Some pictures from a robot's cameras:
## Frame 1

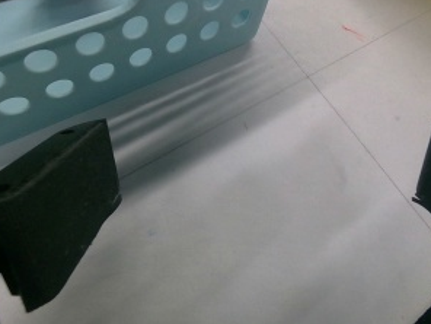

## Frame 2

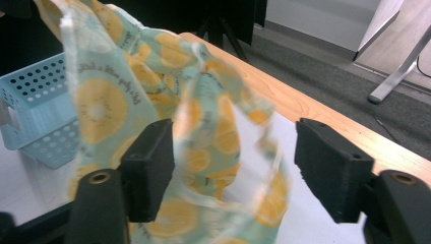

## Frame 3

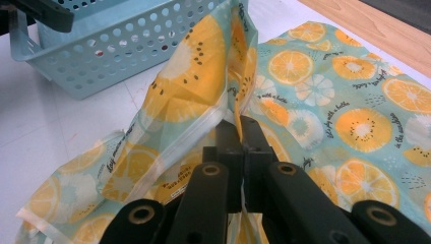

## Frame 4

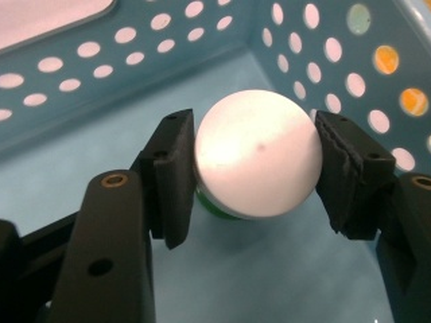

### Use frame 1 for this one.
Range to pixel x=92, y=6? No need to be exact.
0.15 m

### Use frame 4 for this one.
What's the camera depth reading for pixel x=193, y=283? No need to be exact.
0.13 m

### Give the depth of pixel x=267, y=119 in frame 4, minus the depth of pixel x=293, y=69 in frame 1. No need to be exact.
-0.07 m

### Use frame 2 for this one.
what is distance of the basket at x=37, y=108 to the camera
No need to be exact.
0.46 m

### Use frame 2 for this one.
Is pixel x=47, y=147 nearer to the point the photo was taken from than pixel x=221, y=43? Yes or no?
yes

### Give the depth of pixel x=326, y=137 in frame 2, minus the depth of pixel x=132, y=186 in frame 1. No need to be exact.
-0.04 m

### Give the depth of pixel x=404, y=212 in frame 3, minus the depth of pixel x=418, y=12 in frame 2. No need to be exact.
-1.63 m

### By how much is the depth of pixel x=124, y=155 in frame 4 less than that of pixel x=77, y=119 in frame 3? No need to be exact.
0.13 m

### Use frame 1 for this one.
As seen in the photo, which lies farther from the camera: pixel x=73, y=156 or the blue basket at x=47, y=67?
the blue basket at x=47, y=67

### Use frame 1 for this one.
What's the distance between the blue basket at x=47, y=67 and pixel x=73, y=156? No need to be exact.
0.05 m

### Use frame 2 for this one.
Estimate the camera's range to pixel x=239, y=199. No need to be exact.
0.32 m

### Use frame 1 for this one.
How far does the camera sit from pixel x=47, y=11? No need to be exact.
0.15 m

